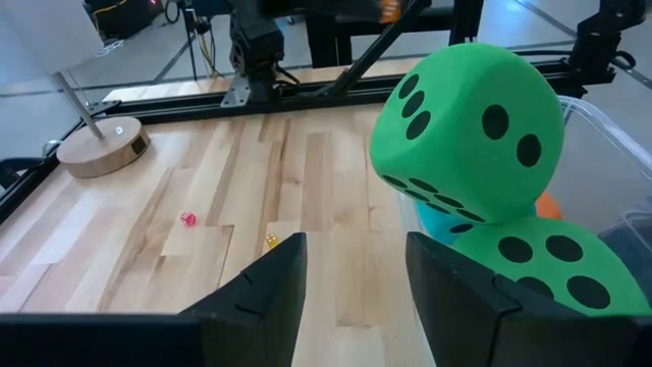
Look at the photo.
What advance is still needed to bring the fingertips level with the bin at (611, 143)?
16.4 centimetres
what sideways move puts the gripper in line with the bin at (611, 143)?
right: 21.8 centimetres
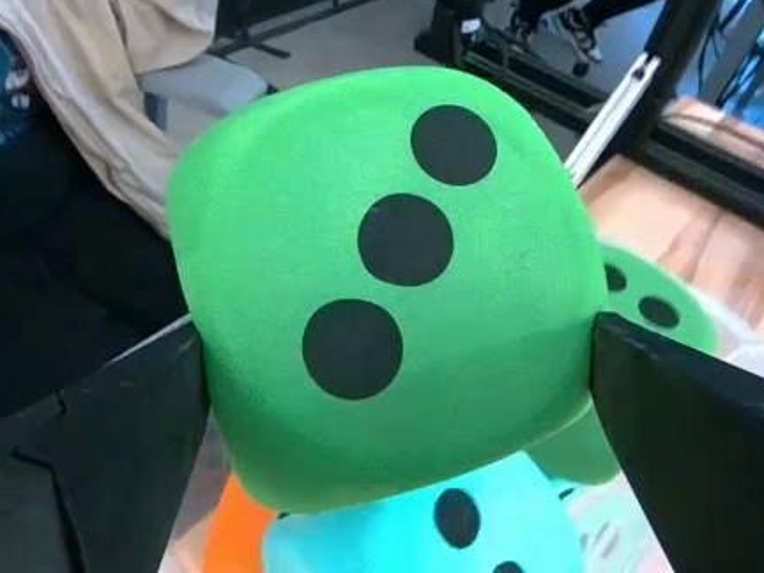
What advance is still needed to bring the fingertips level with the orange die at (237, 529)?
9.6 centimetres
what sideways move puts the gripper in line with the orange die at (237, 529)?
left: 6.3 centimetres
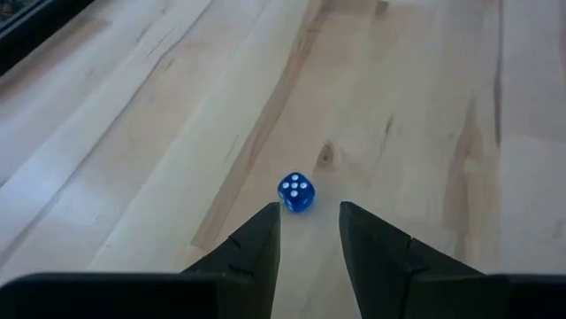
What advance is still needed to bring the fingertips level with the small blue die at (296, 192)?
2.5 centimetres
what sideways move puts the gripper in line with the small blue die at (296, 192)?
left: 0.5 centimetres
